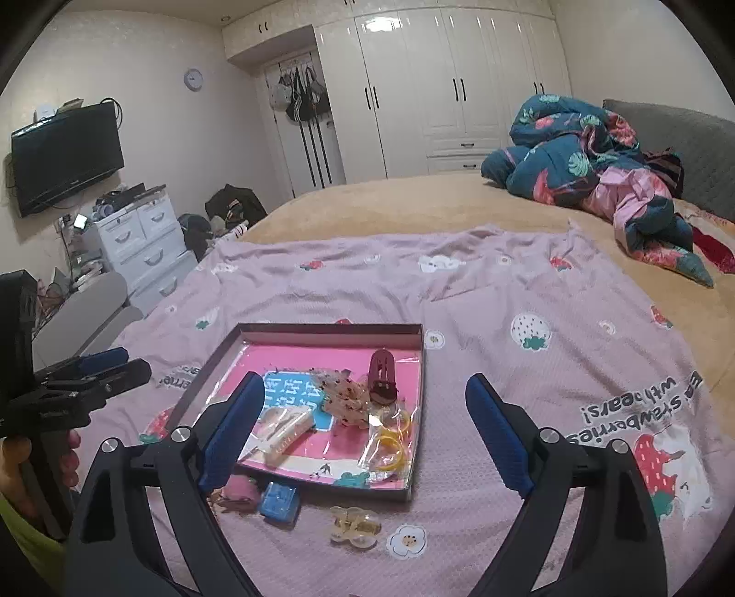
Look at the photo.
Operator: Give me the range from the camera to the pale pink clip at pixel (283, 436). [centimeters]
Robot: 26
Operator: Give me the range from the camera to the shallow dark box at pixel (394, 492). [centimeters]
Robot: 20
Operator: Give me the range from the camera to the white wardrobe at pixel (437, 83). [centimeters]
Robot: 188
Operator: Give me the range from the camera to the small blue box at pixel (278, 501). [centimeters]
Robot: 20
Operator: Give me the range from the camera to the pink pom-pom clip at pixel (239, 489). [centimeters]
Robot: 20
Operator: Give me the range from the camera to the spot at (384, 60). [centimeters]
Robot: 182
